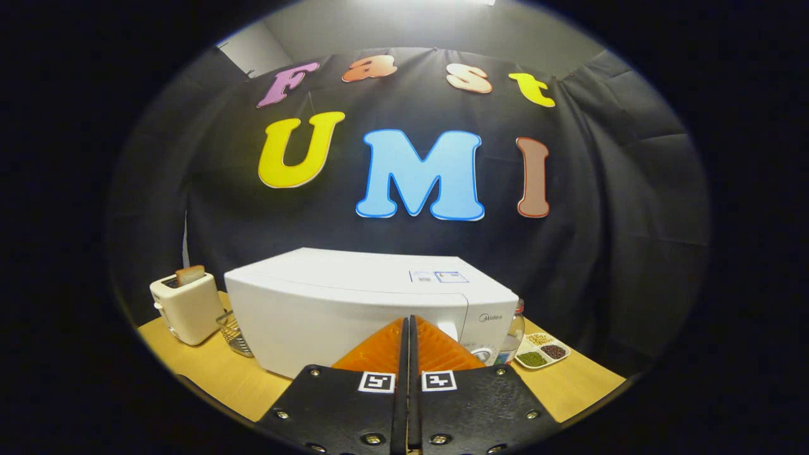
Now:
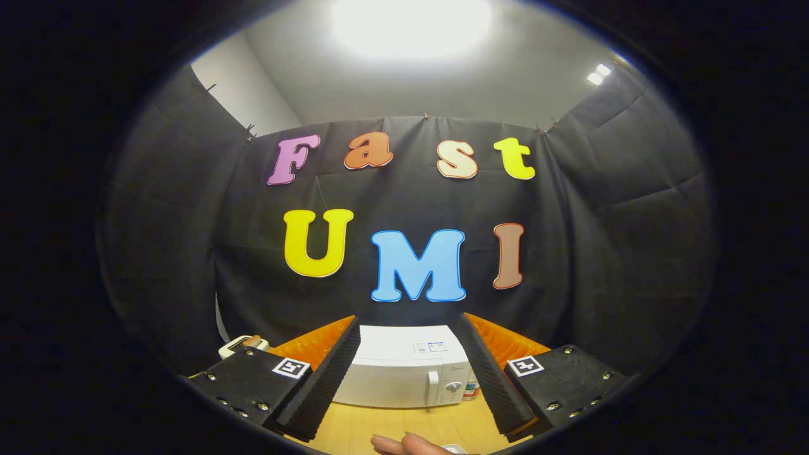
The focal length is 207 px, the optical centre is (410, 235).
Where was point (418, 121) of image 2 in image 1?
[426, 50]
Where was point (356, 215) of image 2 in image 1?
[348, 116]
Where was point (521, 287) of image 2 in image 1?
[548, 220]
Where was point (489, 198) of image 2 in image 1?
[507, 114]
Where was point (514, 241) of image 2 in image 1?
[539, 160]
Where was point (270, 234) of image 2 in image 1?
[247, 151]
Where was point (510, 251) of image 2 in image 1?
[536, 172]
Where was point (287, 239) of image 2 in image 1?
[264, 151]
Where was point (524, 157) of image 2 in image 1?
[542, 90]
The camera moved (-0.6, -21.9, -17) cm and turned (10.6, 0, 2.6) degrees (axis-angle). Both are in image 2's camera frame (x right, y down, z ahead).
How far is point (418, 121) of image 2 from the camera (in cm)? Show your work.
Match in image 1: (426, 50)
Lens distortion: too large to triangulate
Depth by eye ≈ 92.1 cm
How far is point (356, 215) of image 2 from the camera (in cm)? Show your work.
Match in image 1: (348, 116)
Lens distortion: too large to triangulate
Depth by eye ≈ 77.0 cm
